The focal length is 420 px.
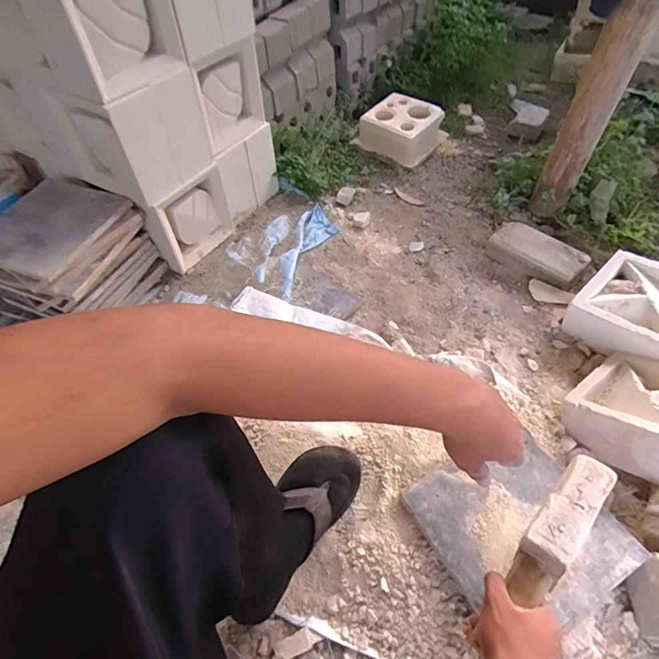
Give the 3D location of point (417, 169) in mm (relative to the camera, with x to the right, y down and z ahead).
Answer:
(287, -519, 1355)

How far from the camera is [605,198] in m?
1.048

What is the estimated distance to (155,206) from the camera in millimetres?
881

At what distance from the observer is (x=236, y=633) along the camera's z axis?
60.5 centimetres

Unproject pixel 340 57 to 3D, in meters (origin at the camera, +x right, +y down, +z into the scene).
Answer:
(0.037, -0.911, 1.397)

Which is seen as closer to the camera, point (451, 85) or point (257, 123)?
point (257, 123)

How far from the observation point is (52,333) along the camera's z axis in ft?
0.713

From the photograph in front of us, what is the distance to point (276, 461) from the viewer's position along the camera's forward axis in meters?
0.708

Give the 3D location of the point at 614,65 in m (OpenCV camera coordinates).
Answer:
(0.567, -0.525, 0.829)

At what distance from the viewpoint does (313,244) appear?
1.129 metres

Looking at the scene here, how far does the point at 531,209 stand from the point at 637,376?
55.6 cm

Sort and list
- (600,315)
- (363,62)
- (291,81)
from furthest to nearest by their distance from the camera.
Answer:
1. (363,62)
2. (291,81)
3. (600,315)

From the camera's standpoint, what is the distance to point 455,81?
62.17 inches

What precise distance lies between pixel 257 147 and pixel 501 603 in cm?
108.5

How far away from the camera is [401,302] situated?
38.83 inches

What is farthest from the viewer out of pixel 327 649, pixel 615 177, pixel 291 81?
pixel 291 81

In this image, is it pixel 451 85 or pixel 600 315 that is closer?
pixel 600 315

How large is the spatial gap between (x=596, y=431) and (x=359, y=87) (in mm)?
1367

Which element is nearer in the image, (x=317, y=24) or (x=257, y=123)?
(x=257, y=123)

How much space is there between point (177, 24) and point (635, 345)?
1104 mm

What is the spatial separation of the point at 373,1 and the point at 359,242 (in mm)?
950

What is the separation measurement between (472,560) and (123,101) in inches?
36.91

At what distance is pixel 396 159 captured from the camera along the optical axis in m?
1.380
